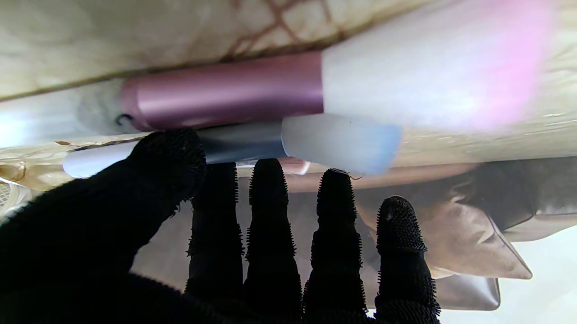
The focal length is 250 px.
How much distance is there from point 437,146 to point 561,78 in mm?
131

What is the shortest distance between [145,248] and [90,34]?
512 mm

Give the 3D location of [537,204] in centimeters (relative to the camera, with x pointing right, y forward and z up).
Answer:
(38.0, 36.1, -5.1)

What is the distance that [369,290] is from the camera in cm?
37.8

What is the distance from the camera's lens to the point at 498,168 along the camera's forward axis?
381 millimetres

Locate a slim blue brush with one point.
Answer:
(253,143)

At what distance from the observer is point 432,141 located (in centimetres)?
16.8

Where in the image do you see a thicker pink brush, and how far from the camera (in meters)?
(225, 92), 0.046 meters

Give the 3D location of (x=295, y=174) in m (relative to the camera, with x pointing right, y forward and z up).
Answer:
(0.024, 0.439, -0.008)

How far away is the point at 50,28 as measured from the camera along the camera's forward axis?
3.7 cm

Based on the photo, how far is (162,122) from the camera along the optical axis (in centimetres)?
5.1

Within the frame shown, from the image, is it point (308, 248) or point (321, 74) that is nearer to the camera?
point (321, 74)

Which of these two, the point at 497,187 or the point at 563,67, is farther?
the point at 497,187

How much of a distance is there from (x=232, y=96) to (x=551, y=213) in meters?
0.516

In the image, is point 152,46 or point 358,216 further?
point 358,216

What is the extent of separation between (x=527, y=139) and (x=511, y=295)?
0.966ft

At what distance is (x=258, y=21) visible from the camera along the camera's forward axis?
39mm

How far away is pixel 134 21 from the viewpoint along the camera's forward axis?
0.037 m

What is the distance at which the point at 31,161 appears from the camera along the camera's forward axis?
0.141 meters
